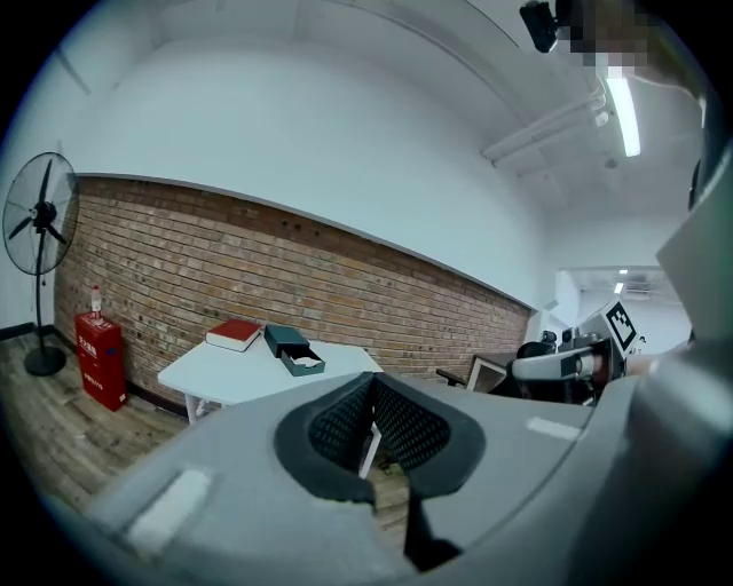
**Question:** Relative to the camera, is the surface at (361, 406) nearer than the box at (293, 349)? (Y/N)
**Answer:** Y

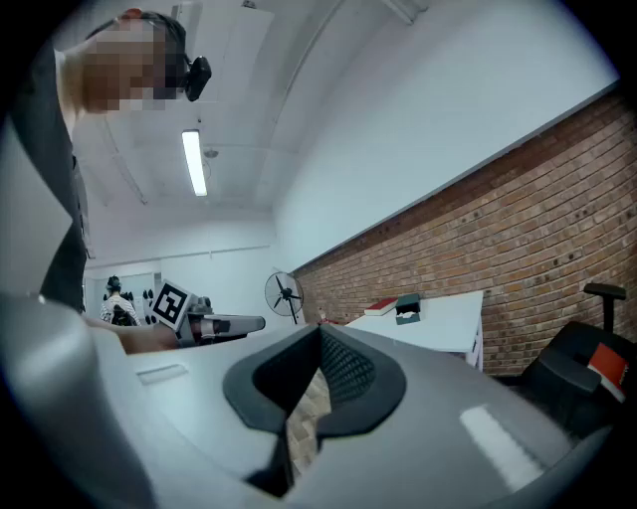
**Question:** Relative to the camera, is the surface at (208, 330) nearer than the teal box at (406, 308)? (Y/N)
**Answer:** Y

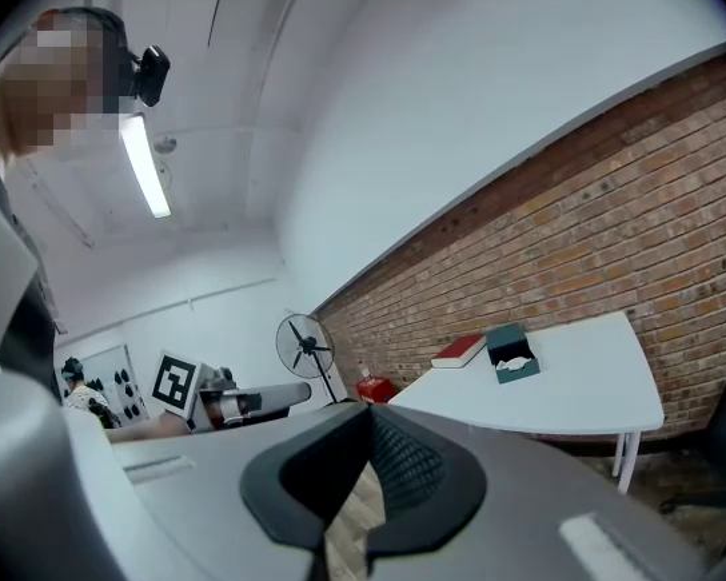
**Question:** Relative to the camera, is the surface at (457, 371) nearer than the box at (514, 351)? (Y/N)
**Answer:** N

